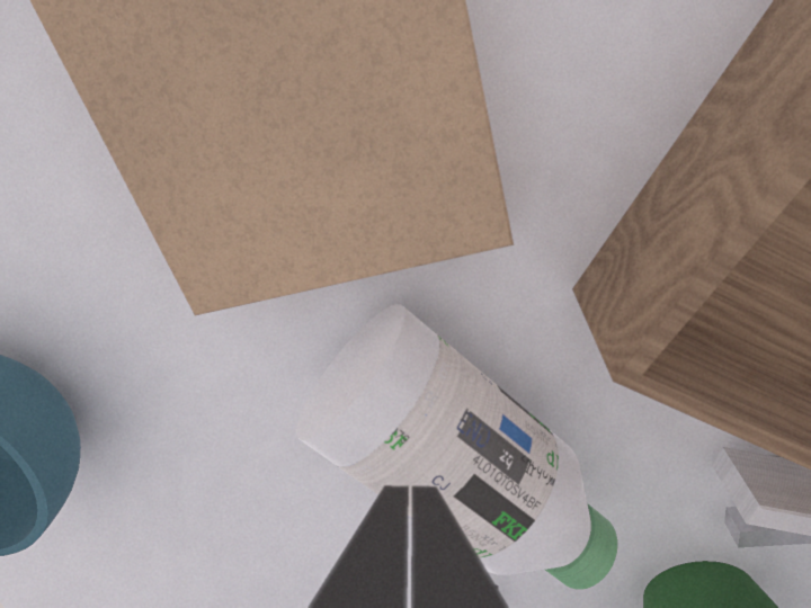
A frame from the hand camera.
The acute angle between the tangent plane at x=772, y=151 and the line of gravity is 0°.
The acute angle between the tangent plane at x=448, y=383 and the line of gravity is 23°.
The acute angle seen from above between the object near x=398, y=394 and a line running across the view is 42°.
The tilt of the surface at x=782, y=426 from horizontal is 90°.
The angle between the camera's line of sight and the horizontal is 62°.
